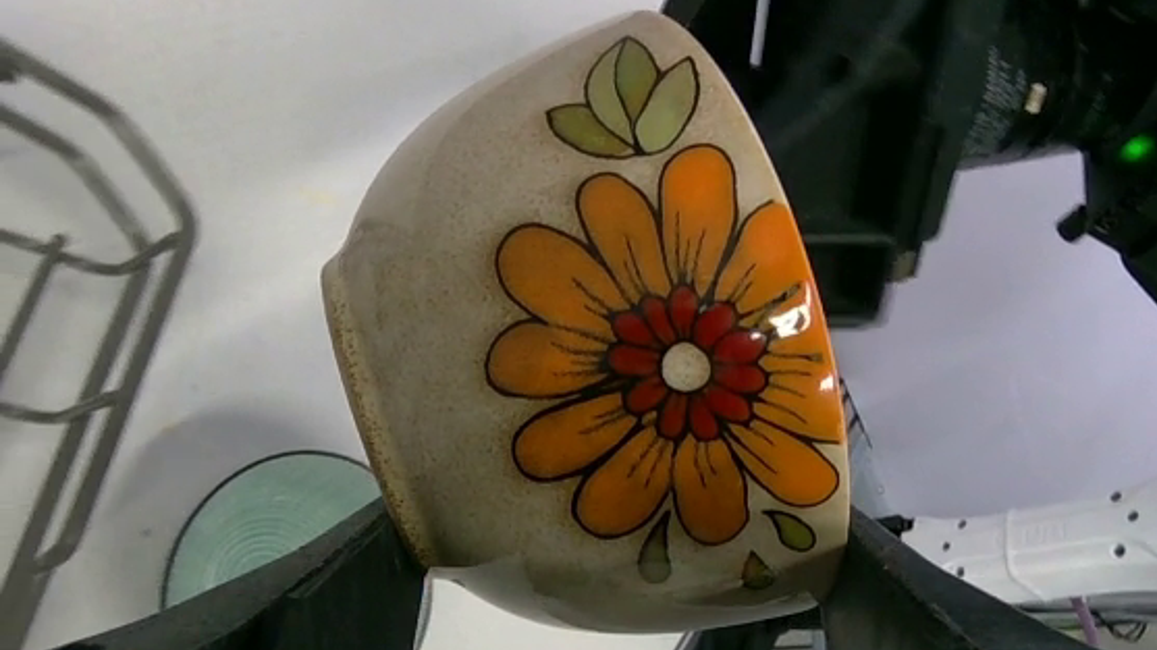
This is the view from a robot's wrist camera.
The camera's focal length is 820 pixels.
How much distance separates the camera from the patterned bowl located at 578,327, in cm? 11.2 cm
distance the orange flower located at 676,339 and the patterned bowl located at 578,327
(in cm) 1.3 cm
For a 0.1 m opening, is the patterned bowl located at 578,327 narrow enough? yes
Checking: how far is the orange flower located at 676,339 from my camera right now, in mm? 112 mm
